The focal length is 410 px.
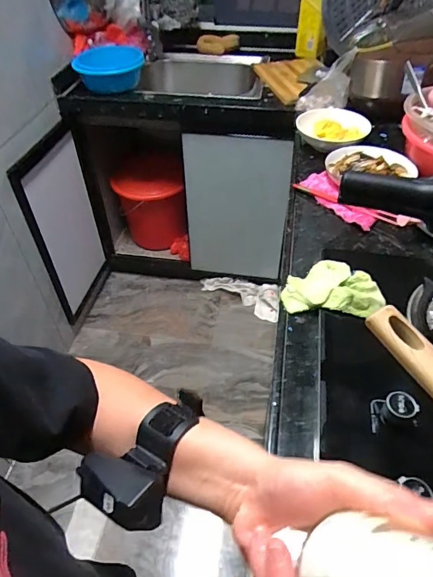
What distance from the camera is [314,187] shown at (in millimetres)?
911

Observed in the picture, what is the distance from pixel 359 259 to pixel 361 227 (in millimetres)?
104

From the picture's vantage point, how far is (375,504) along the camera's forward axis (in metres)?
0.213

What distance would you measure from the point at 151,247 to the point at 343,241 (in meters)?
1.114

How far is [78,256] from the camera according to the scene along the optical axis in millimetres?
1753

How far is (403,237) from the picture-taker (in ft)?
2.621

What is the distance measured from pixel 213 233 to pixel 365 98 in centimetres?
78.6

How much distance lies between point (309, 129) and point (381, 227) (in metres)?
0.391

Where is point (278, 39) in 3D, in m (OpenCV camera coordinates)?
(0.225, -0.900, 1.497)

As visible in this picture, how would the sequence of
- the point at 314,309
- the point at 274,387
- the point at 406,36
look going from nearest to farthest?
the point at 274,387 < the point at 314,309 < the point at 406,36

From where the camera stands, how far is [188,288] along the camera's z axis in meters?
1.778

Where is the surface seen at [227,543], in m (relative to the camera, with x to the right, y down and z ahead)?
(0.029, 0.686, 1.114)

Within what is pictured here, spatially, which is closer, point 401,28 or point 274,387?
point 274,387

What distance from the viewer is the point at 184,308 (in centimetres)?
172.5

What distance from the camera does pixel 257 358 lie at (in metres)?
1.555

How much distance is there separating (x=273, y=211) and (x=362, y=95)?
0.540 m

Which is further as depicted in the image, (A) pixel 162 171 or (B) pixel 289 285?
(A) pixel 162 171

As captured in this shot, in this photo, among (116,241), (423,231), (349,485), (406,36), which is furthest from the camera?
(116,241)

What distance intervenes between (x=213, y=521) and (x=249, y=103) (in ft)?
3.912

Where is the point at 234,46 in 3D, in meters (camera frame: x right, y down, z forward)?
(0.065, -0.863, 1.477)

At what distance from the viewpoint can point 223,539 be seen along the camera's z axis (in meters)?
1.121

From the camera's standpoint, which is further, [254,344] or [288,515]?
[254,344]

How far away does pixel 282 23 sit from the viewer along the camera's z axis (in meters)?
1.506
